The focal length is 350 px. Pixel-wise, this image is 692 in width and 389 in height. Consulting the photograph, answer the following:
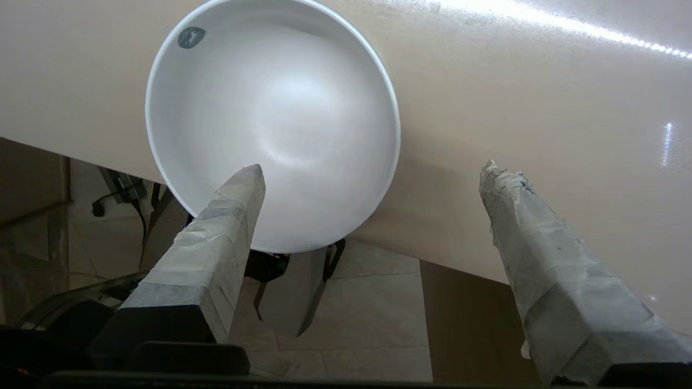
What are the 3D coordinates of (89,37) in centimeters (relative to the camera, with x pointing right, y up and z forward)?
(-13.5, 8.3, 17.8)

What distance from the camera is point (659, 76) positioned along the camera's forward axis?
15.9 centimetres

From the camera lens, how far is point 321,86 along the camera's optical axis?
0.173 m

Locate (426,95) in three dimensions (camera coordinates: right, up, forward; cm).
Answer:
(3.9, 5.0, 17.2)

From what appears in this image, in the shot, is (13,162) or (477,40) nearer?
(477,40)

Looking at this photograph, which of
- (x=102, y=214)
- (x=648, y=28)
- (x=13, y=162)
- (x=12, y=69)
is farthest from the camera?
(x=102, y=214)

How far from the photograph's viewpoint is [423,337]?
133.3 cm

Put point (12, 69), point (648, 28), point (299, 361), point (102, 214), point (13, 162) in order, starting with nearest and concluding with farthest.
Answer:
1. point (648, 28)
2. point (12, 69)
3. point (13, 162)
4. point (102, 214)
5. point (299, 361)

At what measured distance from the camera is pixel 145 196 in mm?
1133

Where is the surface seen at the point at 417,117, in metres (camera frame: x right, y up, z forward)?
(0.035, 0.040, 0.176)

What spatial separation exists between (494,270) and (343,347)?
132.4cm

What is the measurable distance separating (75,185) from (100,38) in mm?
1279

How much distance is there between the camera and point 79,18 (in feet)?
0.575

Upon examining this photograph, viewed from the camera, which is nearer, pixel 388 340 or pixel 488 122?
pixel 488 122

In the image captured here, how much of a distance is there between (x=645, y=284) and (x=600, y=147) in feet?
0.297

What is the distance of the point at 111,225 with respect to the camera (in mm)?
1214

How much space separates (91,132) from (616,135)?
282 mm

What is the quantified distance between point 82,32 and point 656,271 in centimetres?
33.8

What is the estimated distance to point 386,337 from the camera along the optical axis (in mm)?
1354

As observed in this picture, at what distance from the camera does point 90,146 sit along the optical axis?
0.655 feet

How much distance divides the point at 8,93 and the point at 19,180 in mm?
1163

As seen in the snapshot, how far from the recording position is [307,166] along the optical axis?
190 millimetres

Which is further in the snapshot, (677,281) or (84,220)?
(84,220)
